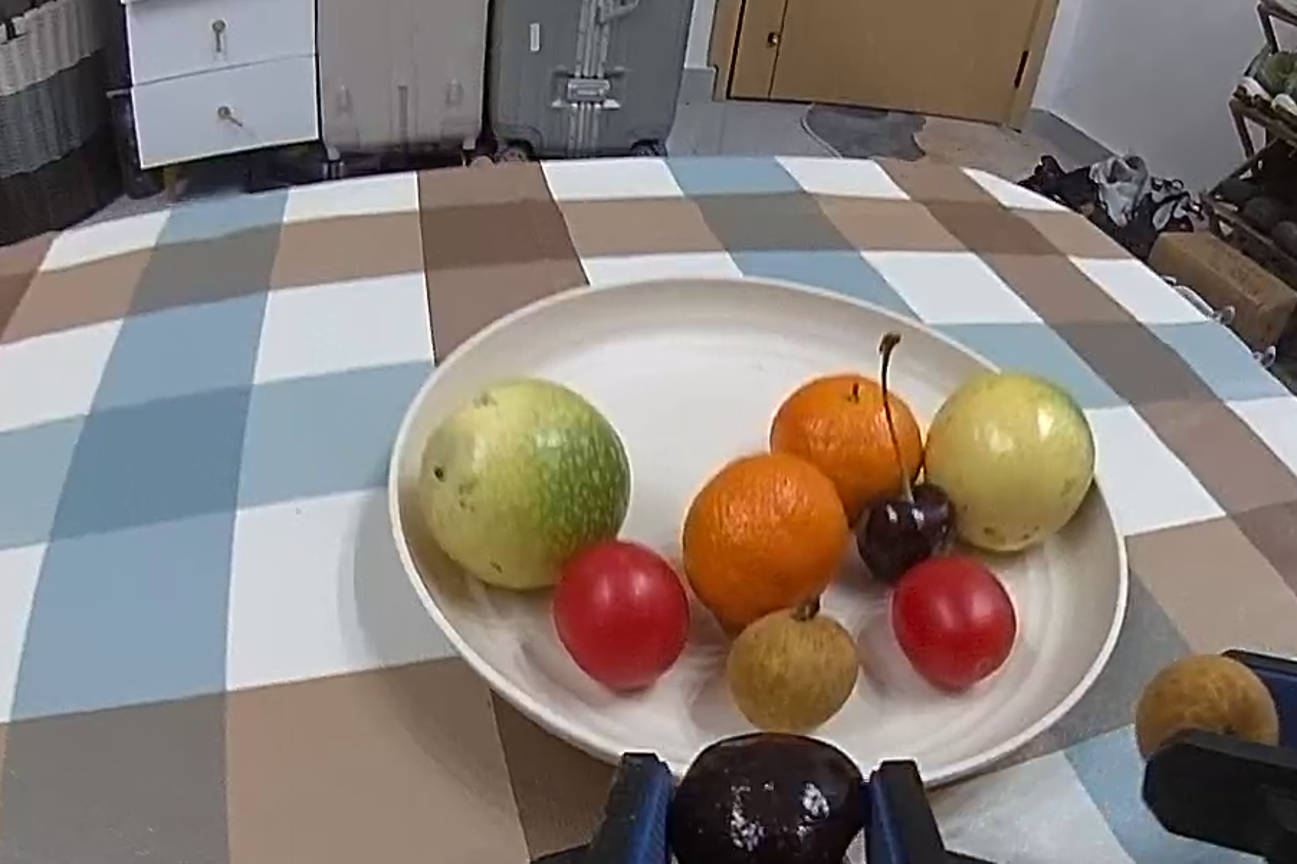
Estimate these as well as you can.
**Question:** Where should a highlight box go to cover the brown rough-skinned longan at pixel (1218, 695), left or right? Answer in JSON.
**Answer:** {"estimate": "right"}

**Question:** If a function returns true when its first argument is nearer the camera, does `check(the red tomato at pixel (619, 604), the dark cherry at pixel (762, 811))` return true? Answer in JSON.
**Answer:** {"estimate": "no"}

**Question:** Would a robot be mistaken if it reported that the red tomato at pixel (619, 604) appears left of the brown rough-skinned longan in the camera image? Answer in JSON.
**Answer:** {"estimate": "no"}

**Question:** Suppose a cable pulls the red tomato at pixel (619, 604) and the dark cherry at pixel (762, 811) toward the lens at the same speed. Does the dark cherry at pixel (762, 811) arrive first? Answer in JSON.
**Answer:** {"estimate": "yes"}

